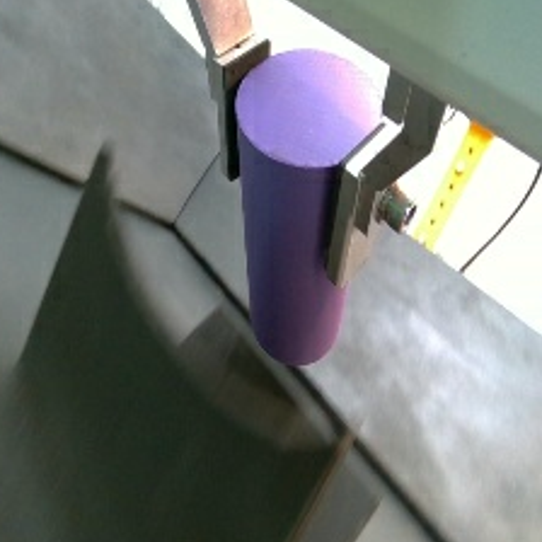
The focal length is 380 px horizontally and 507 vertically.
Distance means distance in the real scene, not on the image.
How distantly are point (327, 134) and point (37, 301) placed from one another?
15.8 centimetres

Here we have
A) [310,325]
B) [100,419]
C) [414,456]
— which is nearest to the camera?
[100,419]

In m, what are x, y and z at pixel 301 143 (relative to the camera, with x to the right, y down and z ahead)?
(0.009, -0.029, 0.117)

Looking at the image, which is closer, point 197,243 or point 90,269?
point 90,269

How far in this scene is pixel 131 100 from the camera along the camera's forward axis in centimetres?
41.1

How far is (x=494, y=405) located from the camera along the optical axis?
0.31 meters

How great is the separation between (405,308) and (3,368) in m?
0.33

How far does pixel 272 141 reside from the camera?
0.387 ft

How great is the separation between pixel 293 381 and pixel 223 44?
244 mm

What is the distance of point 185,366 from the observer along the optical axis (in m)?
0.10

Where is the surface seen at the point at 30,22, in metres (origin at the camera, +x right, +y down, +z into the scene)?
(-0.209, -0.162, 0.327)

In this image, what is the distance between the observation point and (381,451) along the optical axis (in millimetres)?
290

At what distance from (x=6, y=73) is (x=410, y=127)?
340mm

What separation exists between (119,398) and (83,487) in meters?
0.03

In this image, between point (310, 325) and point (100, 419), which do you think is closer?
point (100, 419)

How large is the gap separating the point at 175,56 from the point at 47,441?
430 mm

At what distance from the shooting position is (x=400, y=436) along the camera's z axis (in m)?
0.30

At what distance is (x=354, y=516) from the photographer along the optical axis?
0.532 feet

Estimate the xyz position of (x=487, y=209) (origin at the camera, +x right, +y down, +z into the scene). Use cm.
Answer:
(29.2, -6.2, 51.2)

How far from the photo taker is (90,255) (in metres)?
0.14

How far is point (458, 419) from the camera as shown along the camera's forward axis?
0.30 meters

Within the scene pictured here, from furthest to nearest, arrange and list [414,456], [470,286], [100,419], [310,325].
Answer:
[470,286]
[414,456]
[310,325]
[100,419]

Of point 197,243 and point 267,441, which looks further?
point 197,243
